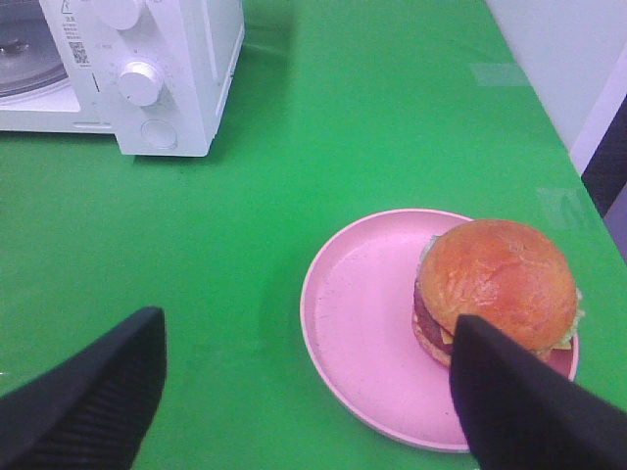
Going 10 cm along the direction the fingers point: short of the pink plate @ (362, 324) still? Yes
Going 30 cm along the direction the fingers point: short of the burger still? No
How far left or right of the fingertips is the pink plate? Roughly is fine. Right: 4 cm
